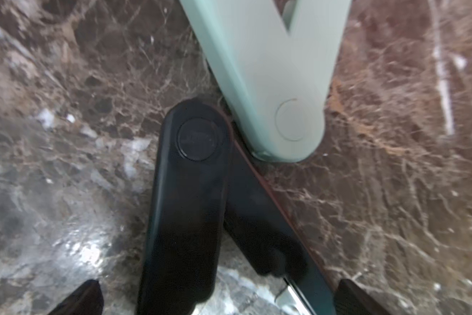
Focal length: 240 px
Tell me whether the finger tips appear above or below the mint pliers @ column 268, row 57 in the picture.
Below.
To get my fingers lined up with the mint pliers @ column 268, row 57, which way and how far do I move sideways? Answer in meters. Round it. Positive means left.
-0.02
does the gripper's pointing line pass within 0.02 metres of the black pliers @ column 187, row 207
No.
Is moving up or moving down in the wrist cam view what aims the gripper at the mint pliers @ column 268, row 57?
up
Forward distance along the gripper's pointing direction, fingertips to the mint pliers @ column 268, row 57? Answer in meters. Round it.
0.04
